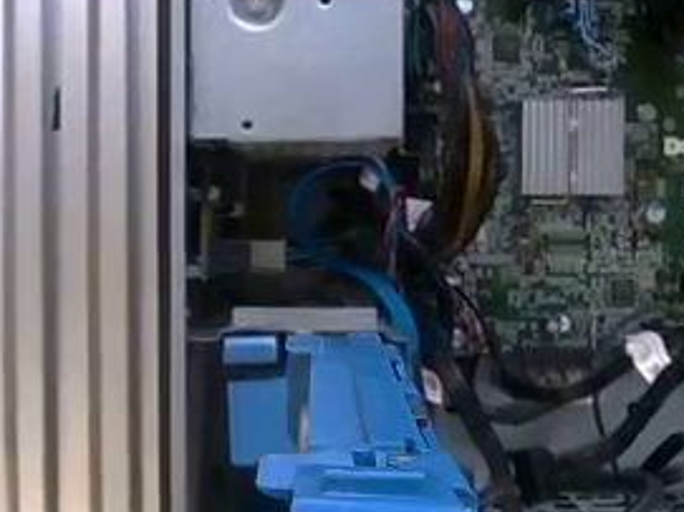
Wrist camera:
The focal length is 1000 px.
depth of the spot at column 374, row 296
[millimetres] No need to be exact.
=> 353
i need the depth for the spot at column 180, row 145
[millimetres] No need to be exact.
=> 286
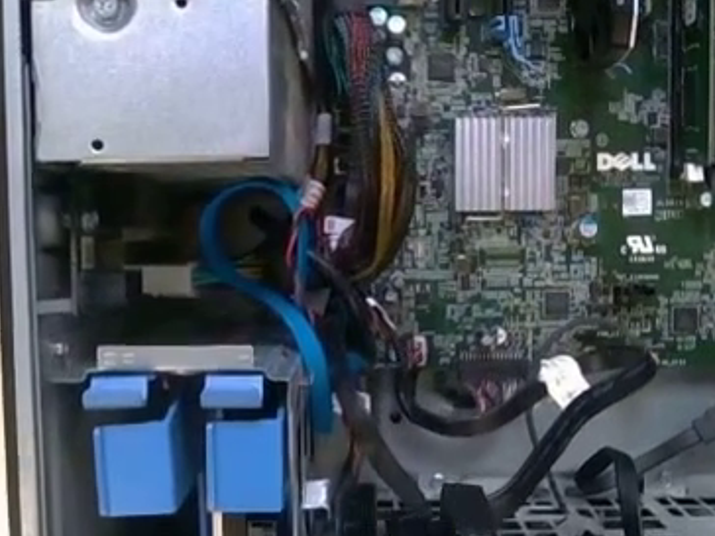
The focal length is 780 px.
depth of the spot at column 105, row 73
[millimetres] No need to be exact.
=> 201
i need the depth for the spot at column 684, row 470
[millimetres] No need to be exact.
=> 362
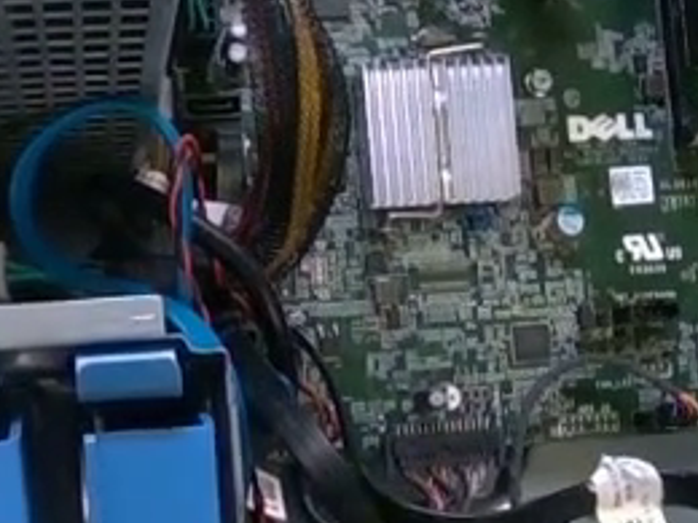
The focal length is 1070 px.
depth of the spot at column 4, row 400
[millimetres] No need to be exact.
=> 164
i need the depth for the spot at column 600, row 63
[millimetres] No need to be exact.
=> 343
